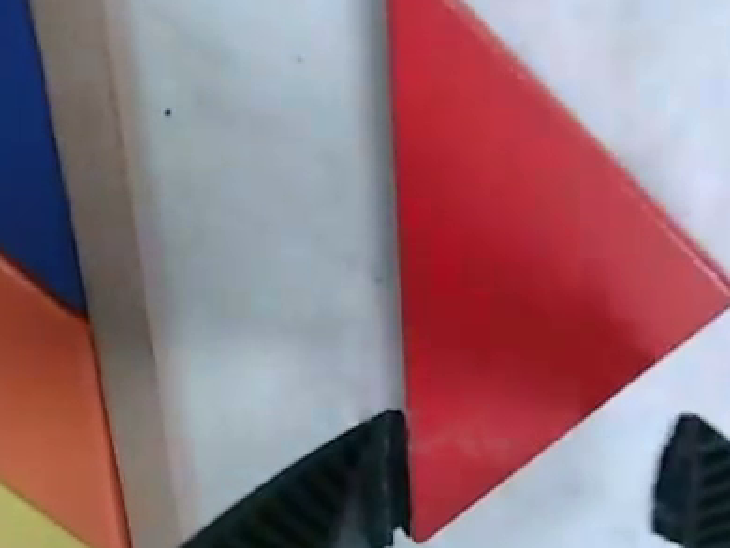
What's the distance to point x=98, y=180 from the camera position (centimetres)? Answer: 12.3 cm.
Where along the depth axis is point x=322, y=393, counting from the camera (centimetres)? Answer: 14.4 cm.
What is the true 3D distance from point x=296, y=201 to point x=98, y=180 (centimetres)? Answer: 2.8 cm.
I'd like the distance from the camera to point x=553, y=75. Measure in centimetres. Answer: 11.8 cm.
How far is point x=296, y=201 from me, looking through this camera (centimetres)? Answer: 13.0 cm.
